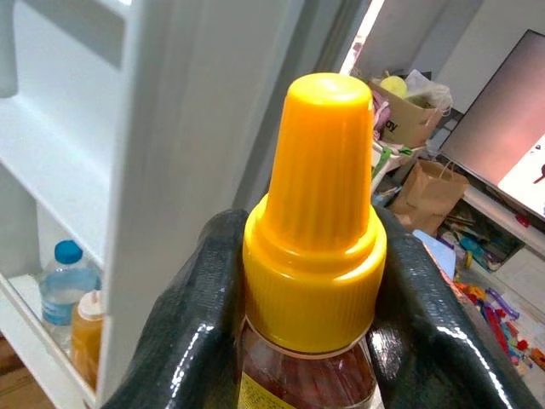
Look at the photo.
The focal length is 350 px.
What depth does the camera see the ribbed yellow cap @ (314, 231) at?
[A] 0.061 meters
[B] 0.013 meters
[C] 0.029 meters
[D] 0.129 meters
[A]
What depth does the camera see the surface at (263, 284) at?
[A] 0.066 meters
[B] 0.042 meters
[A]
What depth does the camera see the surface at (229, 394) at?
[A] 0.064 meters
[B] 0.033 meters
[A]
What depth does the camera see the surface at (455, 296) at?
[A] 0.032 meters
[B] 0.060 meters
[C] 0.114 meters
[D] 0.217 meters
[B]
